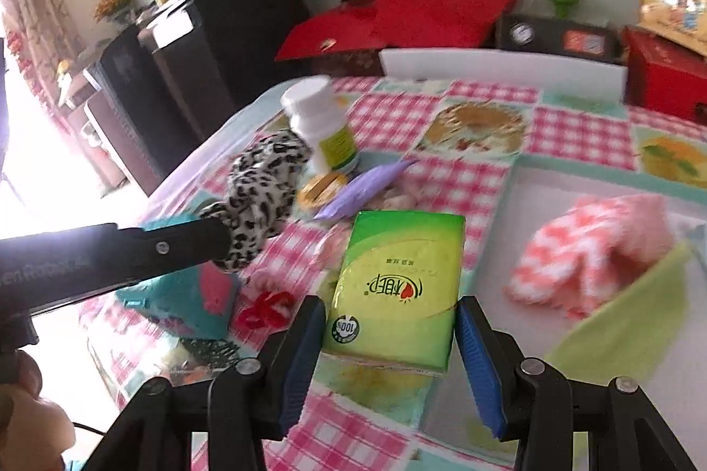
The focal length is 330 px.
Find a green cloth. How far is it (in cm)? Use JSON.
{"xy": [628, 321], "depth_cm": 15.3}
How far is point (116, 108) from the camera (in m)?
0.530
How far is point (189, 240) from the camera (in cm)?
11.9
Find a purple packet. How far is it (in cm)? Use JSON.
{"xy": [363, 188], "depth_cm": 27.1}
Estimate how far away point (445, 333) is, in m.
0.106
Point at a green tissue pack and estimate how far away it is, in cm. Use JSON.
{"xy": [398, 276], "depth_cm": 11.9}
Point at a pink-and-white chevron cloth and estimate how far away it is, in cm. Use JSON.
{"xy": [591, 253], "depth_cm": 15.1}
